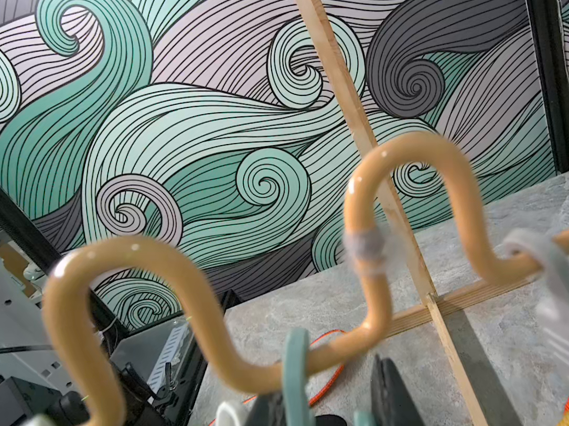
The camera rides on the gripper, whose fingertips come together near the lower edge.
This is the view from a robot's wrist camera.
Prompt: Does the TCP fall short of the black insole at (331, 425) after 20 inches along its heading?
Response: No.

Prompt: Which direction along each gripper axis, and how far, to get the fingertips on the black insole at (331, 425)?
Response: Right by 0.1 inches, down by 13.5 inches and forward by 8.6 inches.

